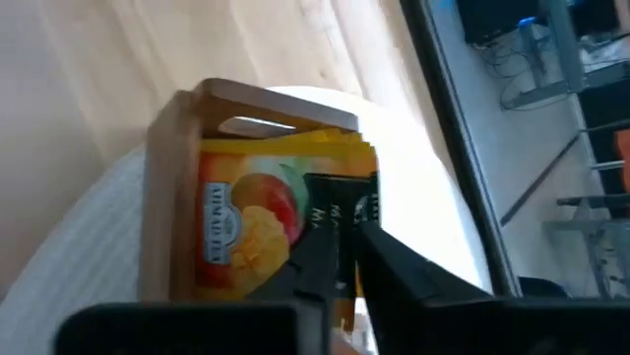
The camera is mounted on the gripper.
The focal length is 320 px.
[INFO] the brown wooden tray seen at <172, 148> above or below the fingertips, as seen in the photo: above
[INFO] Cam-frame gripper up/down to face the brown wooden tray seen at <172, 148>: up
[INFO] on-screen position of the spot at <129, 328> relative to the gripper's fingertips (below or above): below
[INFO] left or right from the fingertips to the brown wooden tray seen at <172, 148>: left
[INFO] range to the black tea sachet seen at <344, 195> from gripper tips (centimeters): 1.5
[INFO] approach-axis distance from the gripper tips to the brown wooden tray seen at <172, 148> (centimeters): 1.6
